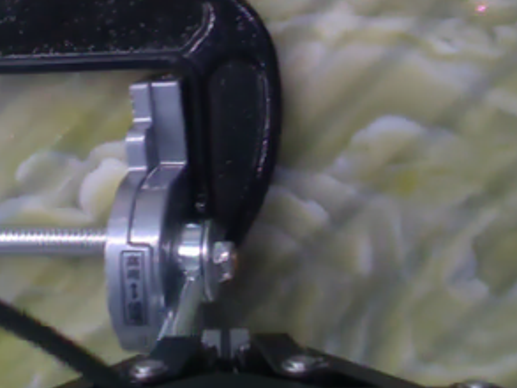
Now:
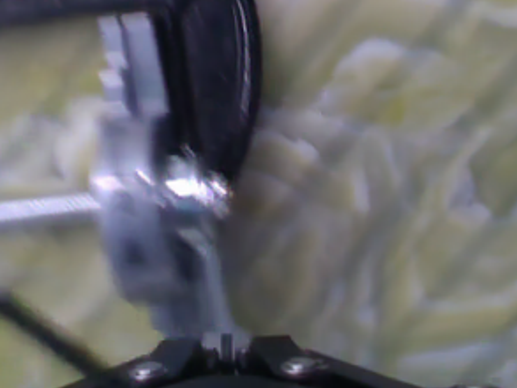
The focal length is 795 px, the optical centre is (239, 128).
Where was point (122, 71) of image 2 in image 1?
[146, 128]
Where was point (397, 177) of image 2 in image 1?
[401, 247]
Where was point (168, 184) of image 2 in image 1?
[177, 250]
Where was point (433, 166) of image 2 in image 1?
[436, 241]
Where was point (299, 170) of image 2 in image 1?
[307, 228]
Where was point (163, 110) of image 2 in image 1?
[182, 165]
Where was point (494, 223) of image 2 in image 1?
[491, 299]
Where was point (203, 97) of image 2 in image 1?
[221, 158]
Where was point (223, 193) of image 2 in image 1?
[229, 257]
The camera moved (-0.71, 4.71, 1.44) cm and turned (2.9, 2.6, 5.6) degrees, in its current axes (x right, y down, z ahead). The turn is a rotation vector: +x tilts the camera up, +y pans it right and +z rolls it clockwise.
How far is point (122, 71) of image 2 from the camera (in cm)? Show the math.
Match in image 1: (146, 128)
Lens distortion: small
Without the rotation = (146, 128) rotated by (-2.9, -2.6, -5.6) degrees = (112, 179)
Parallax in y = 179 − 71 = 108 px
Pixels from centre = 179 − 128 = 51 px
Depth = (focal length × move down − pixels from centre × move ahead) / parallax = (795 × 4.71 − 51 × 1.44) / 108 = (3744.45 − 73.44) / 108 = 3671.01 / 108 = 34.0 cm
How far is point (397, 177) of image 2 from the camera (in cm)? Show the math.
Match in image 1: (401, 247)
Lens distortion: small
Without the rotation = (401, 247) rotated by (-2.9, -2.6, -5.6) degrees = (378, 273)
Parallax in y = 273 − 177 = 96 px
Pixels from centre = 273 − 128 = 145 px
Depth = (focal length × move down − pixels from centre × move ahead) / parallax = (795 × 4.71 − 145 × 1.44) / 96 = (3744.45 − 208.8) / 96 = 3535.65 / 96 = 36.8 cm
